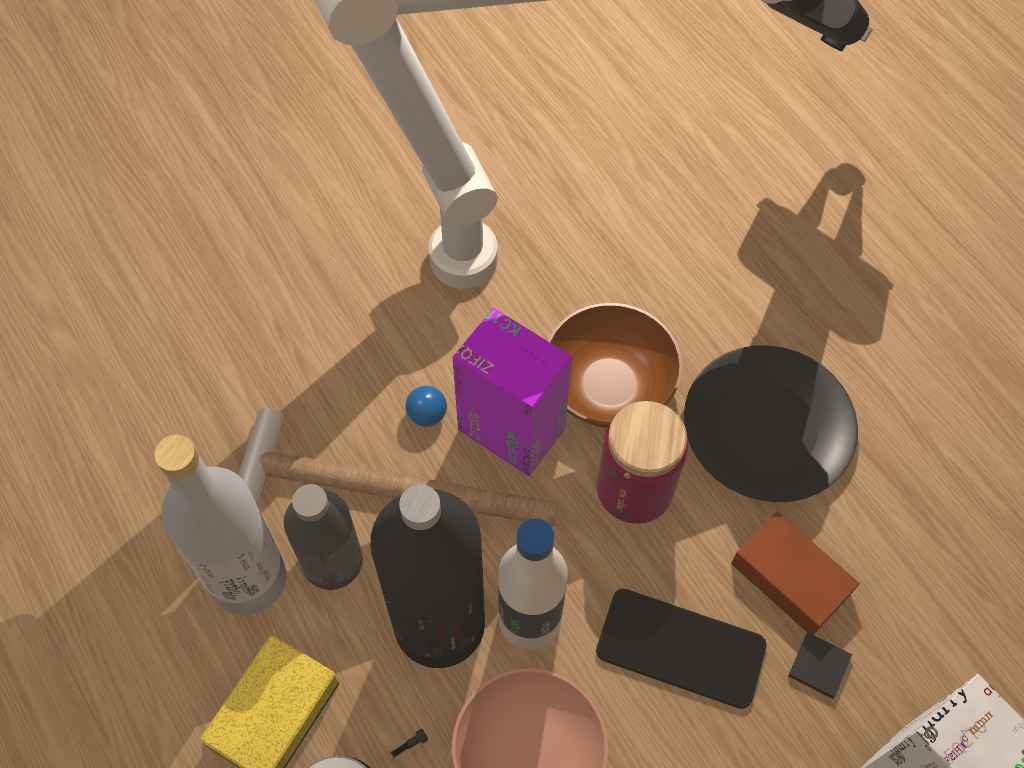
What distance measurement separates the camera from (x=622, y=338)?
1.316m

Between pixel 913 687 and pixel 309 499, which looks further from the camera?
pixel 913 687

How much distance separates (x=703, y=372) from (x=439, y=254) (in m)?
0.310

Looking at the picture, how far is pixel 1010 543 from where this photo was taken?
1226mm

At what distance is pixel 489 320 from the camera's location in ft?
3.783

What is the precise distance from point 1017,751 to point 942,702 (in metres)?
0.079

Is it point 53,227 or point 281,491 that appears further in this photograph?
point 53,227

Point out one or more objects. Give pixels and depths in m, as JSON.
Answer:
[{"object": "bolt", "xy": [411, 743], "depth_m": 1.125}, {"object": "hammer", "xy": [369, 479], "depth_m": 1.226}]

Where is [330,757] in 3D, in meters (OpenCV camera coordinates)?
(-0.152, 0.312, 1.031)

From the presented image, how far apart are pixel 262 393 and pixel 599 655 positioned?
0.444 m

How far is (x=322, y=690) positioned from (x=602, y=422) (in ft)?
1.222

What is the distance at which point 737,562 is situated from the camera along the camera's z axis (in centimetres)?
119.9

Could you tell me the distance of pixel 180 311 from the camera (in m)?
1.342

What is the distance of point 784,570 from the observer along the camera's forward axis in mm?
1175

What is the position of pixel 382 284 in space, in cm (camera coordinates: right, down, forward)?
(-14.2, -10.9, 135.9)

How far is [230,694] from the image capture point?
111.9 cm

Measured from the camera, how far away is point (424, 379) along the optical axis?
1.306 m

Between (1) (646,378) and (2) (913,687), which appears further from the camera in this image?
(1) (646,378)
